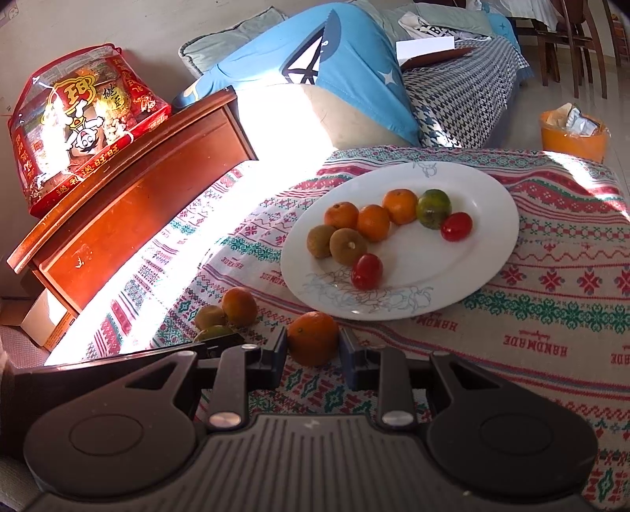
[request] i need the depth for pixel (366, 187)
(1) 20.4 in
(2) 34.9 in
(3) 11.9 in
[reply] (3) 11.9 in
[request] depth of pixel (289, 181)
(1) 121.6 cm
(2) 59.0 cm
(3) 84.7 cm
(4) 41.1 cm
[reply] (4) 41.1 cm
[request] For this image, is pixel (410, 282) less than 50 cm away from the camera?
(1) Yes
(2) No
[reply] (1) Yes
